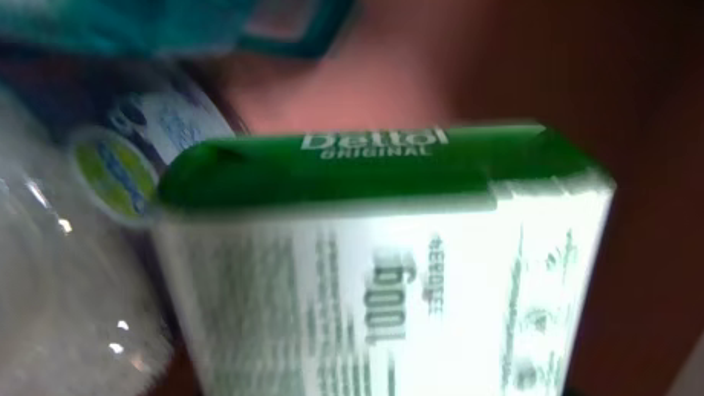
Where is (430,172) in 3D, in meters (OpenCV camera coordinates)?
(0.010, -0.003, 0.059)

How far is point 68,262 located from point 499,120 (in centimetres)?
13.8

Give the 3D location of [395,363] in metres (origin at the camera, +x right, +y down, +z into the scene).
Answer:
(0.006, 0.021, 0.063)

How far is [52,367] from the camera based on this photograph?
94mm

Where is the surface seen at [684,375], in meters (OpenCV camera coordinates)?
(0.075, 0.040, 0.103)

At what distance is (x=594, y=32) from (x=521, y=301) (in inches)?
5.40

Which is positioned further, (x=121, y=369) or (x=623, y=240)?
(x=623, y=240)

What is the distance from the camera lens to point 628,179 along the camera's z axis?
0.166 metres

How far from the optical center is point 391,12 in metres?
0.171

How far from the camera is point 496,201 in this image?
0.180 ft

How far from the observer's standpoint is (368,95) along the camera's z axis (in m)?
0.179

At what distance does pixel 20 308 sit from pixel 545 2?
0.538 ft

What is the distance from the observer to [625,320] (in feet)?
0.440

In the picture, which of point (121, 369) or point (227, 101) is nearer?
point (121, 369)

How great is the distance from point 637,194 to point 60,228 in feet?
0.519

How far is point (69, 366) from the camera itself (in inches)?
3.75

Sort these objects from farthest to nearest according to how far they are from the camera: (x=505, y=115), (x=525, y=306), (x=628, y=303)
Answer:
(x=505, y=115) > (x=628, y=303) > (x=525, y=306)

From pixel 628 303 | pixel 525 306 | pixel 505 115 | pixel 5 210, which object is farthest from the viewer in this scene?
pixel 505 115

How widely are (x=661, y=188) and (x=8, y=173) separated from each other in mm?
158

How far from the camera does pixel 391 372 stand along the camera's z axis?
0.064 meters

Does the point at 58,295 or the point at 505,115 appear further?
the point at 505,115

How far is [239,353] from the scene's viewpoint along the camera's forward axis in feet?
0.207

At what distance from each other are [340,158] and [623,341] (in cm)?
11.2
